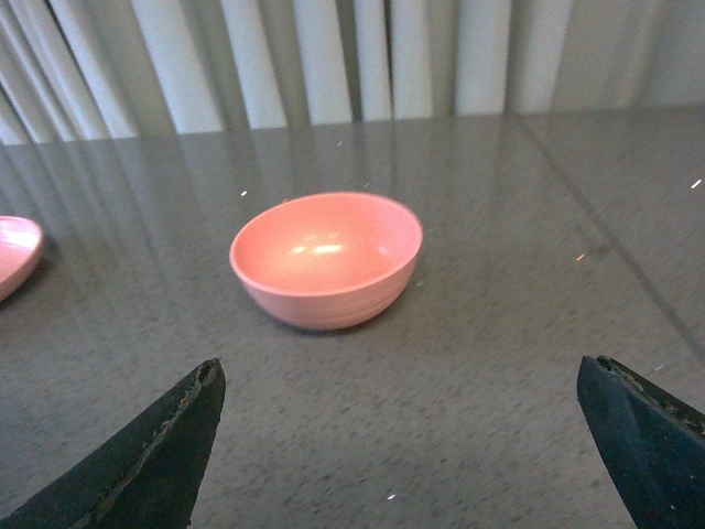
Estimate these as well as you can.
### how far from the bowl at (327,259) are the gripper tips right now
Roughly is fine.
28 cm.

